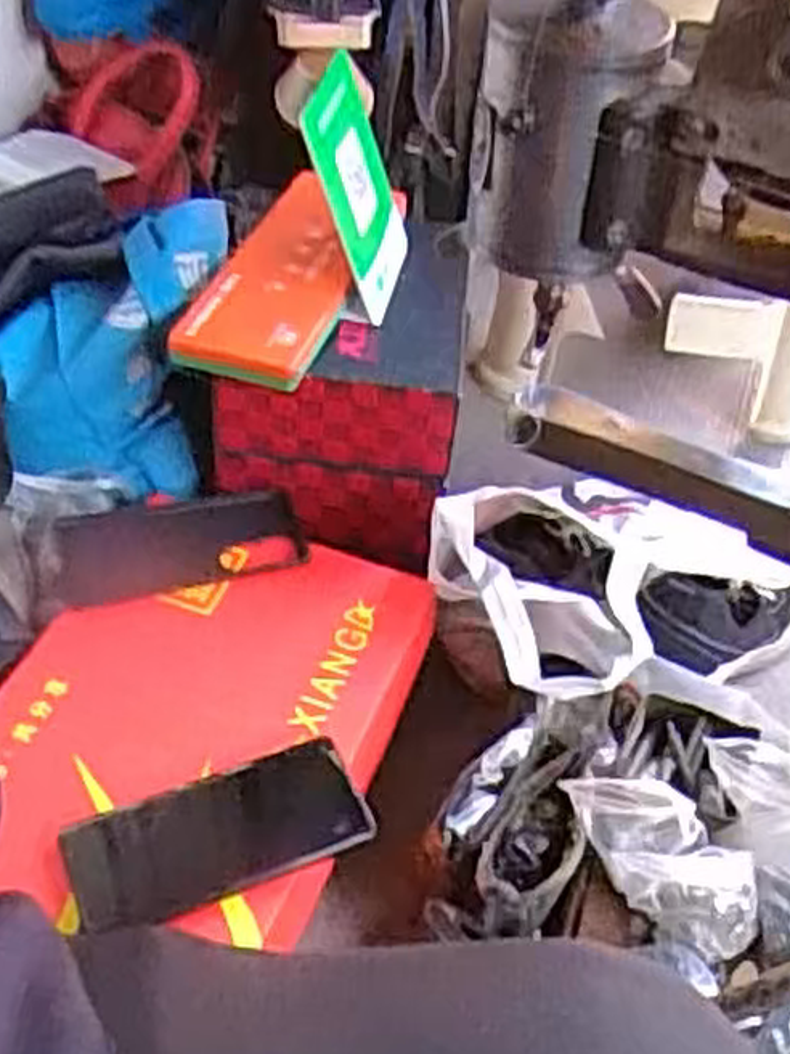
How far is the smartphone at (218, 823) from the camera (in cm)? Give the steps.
Edges: (71, 897), (360, 795)
True size parallel to the image plane ≈ 17.8 cm
Size in the image = sqrt((360 - 71)^2 + (897 - 795)^2) = 306 px
Focal length ≈ 1190 px
Distance from the camera = focal length * true size / size in the image = 1190 * 17.8 / 306 = 69.2 cm
